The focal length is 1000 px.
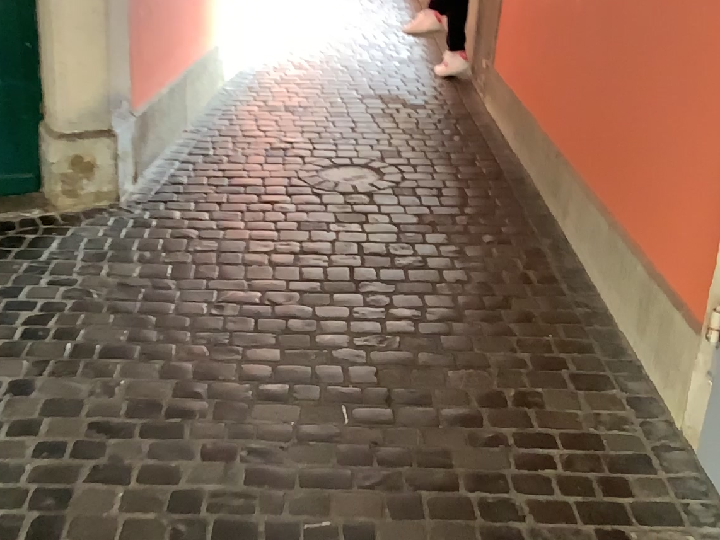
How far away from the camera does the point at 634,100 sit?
9.69 ft

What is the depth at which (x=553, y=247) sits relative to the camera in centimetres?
345

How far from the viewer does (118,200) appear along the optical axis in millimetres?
3696

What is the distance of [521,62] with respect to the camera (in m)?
4.40

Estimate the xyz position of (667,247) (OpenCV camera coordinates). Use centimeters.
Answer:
(80, -6, 269)

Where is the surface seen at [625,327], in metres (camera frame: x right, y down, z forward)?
(0.76, 0.16, 2.95)

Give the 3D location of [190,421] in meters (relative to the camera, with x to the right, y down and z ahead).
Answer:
(-0.42, 0.37, 2.45)

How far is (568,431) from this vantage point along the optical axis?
2504 mm

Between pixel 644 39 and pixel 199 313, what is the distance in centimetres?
149

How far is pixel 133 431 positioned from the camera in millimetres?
2397

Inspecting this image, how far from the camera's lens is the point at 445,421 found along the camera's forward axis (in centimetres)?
251

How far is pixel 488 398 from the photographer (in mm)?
2618

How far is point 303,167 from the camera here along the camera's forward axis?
408cm

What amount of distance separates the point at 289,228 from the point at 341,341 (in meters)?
0.80

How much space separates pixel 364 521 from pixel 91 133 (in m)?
2.01

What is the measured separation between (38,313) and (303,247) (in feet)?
3.03
